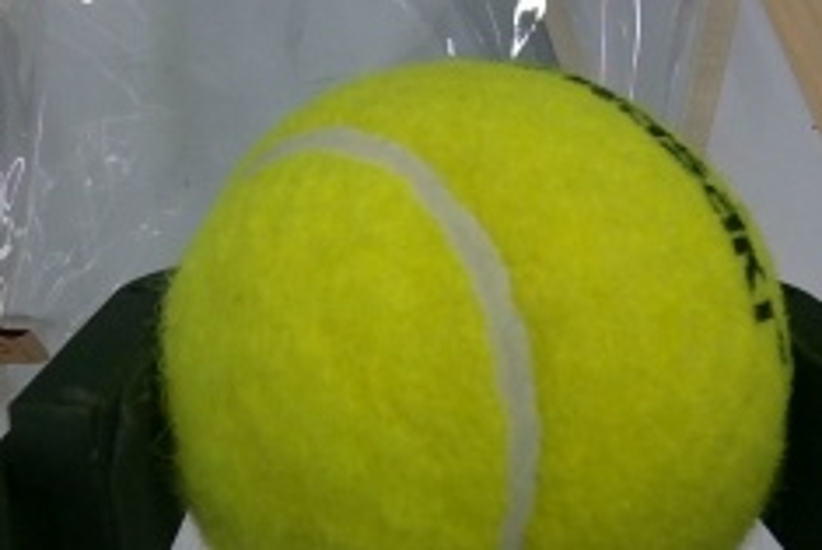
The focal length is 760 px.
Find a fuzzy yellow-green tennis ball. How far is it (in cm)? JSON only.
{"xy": [477, 338], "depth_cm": 6.1}
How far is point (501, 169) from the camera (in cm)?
6.6
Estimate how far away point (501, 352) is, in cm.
6.1
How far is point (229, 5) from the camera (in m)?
0.32
